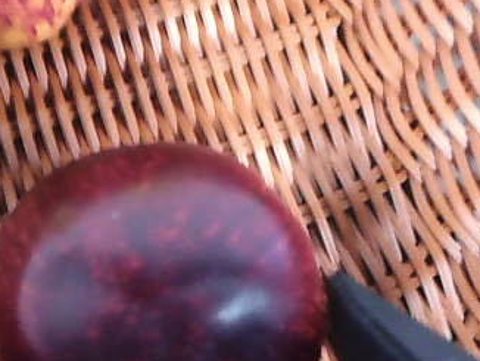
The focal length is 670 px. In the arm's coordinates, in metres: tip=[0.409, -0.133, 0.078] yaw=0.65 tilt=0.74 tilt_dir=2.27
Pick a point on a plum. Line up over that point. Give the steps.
Plum: pixel (156, 291)
Where the gripper would land: (151, 294)
Offset right in the picture ≈ 0.002 m
Offset up in the picture ≈ -0.003 m
Picture right, in the arm's axes = (cos(yaw), sin(yaw)) = (cos(0.65), sin(0.65)) = (0.796, 0.605)
Picture up, in the arm's axes = (-sin(yaw), cos(yaw)) = (-0.605, 0.796)
Move = offset right · picture right + offset up · picture up = 0.002 · (0.796, 0.605) + (-0.003) · (-0.605, 0.796) = (0.003, -0.001) m
Goal = tip + move = (0.409, -0.133) + (0.003, -0.001) = (0.412, -0.134) m
Length of the move = √(0.003² + (-0.001)²) = 0.003 m
Lined up to begin with (within 0.02 m)? 0.003 < 0.02, so yes
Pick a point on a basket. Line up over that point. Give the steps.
Basket: pixel (386, 37)
Where the gripper would land: (151, 294)
Offset right in the picture ≈ 0.059 m
Offset up in the picture ≈ 0.067 m
Picture right, in the arm's axes = (cos(yaw), sin(yaw)) = (cos(0.65), sin(0.65)) = (0.796, 0.605)
Picture up, in the arm's axes = (-sin(yaw), cos(yaw)) = (-0.605, 0.796)
Move = offset right · picture right + offset up · picture up = 0.059 · (0.796, 0.605) + 0.067 · (-0.605, 0.796) = (0.006, 0.089) m
Goal = tip + move = (0.409, -0.133) + (0.006, 0.089) = (0.415, -0.044) m
Length of the move = √(0.006² + 0.089²) = 0.089 m
Lined up to begin with (within 0.02 m)? 0.089 ≥ 0.02, so no
